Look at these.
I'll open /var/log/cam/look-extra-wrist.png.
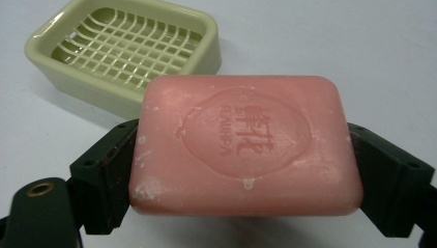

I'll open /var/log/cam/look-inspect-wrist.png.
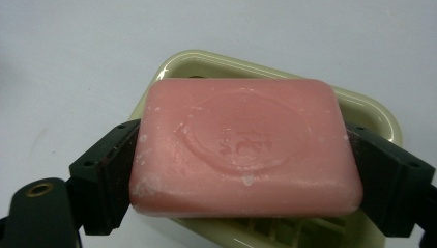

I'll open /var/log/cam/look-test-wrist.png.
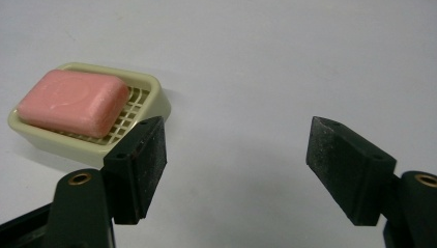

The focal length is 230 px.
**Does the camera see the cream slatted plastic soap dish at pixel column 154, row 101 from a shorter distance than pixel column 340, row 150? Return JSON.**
{"result": false}

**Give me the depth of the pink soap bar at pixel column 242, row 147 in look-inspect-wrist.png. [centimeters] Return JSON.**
{"result_cm": 7.3}

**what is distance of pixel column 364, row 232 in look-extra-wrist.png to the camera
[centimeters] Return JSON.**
{"result_cm": 12.1}

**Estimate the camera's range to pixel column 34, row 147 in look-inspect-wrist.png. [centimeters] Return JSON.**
{"result_cm": 15.3}

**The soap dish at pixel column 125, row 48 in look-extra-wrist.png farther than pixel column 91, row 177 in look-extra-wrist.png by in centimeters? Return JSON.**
{"result_cm": 10.5}

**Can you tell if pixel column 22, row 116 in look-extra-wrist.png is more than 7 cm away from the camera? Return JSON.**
{"result": true}

